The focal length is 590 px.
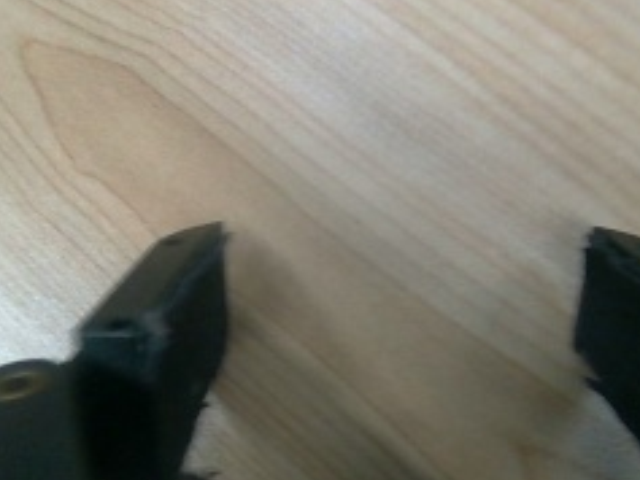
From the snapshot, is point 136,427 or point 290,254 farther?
point 290,254

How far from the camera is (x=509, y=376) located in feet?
0.341

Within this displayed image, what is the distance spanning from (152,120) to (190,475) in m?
0.070

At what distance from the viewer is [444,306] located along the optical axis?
10.8cm

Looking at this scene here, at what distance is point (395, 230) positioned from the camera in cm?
11.3

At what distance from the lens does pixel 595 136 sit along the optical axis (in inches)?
4.61

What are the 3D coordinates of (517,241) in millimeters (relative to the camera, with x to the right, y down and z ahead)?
(38, 0, 111)

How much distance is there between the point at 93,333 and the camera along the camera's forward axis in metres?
0.065

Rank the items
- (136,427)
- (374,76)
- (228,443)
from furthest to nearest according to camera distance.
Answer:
(374,76) > (228,443) > (136,427)

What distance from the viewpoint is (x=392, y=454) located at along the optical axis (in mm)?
101

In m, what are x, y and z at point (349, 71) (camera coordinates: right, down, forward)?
(0.006, -0.036, 0.124)

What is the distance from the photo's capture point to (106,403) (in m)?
0.066

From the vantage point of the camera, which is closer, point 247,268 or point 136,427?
point 136,427

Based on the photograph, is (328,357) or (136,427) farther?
(328,357)

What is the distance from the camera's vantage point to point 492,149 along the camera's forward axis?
4.62 inches

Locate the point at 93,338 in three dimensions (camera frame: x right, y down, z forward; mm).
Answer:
(-25, 11, 65)

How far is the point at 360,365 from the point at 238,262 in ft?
0.098

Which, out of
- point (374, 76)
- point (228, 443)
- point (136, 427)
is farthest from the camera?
point (374, 76)

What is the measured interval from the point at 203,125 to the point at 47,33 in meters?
0.042

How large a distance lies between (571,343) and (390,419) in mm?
36

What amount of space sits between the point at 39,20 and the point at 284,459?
0.106 m

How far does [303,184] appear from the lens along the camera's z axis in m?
0.117

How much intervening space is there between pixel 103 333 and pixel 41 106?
0.258ft
